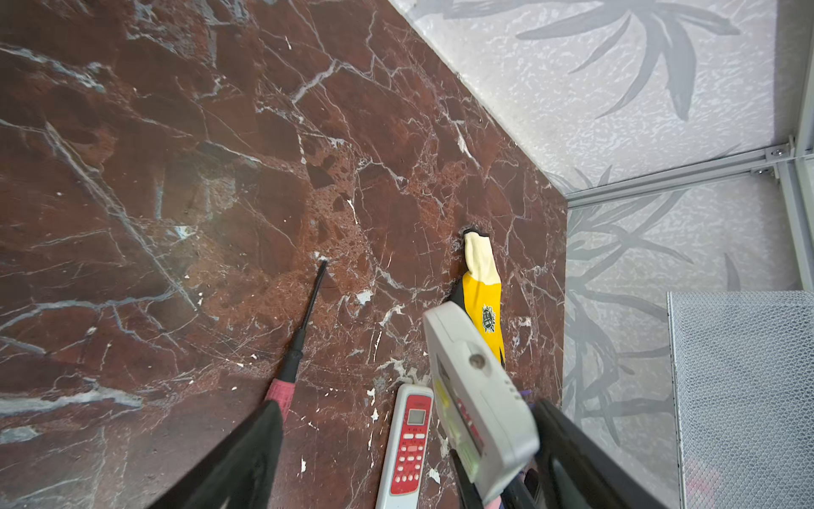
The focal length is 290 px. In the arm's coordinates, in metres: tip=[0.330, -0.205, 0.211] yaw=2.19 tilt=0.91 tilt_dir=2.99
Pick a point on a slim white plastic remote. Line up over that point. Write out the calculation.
Slim white plastic remote: pixel (402, 472)
Spot straight below the gripper: (243, 345)
Offset right in the picture ≈ 0.162 m
Offset up in the picture ≈ -0.143 m
Picture right, in the arm's axes = (cos(yaw), sin(yaw)) = (cos(2.19), sin(2.19)) = (-0.580, 0.814)
Picture up, in the arm's axes = (-sin(yaw), cos(yaw)) = (-0.814, -0.580)
Move = offset right × picture right + offset up × picture up = 0.162 × (-0.580, 0.814) + (-0.143) × (-0.814, -0.580) = (0.022, 0.215) m
Goal = tip + move = (0.330, -0.205) + (0.022, 0.215) = (0.352, 0.010) m
Distance to move = √(0.022² + 0.215²) = 0.216 m
Lined up to begin with (within 0.02 m)? 0.216 ≥ 0.02, so no
